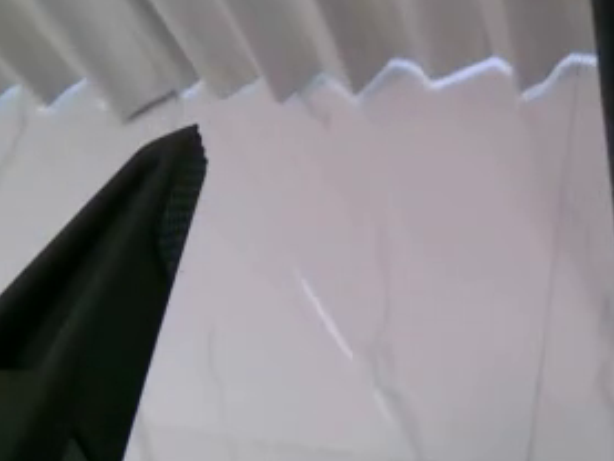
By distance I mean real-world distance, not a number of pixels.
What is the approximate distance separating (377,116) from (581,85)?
414 mm

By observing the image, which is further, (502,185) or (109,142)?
(109,142)

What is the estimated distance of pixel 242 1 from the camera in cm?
141.3

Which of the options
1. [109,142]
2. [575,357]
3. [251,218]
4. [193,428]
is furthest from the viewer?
[109,142]

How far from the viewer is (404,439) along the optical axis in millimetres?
1078

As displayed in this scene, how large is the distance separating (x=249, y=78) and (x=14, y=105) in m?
0.69

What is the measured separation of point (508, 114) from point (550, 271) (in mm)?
356

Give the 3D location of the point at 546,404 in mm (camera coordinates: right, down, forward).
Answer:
(350, 254, 1024)

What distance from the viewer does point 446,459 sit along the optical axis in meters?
1.04

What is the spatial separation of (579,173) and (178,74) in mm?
936

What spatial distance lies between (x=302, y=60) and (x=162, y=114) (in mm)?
366

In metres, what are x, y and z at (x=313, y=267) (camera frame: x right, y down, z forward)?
(0.019, 0.065, 1.316)

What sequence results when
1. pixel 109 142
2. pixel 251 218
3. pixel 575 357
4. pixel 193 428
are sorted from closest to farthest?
pixel 575 357, pixel 193 428, pixel 251 218, pixel 109 142

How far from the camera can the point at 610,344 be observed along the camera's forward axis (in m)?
1.03

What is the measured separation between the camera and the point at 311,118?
1525mm

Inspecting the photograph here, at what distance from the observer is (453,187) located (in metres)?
1.30

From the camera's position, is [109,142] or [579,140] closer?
[579,140]

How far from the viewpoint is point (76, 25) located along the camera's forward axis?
1.59 m

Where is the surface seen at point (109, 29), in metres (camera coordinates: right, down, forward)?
(-0.425, -0.444, 1.625)

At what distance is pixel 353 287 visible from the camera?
1.26m

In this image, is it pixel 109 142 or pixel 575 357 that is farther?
pixel 109 142

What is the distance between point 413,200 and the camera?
4.316 feet

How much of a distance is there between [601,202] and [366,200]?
43.0 centimetres
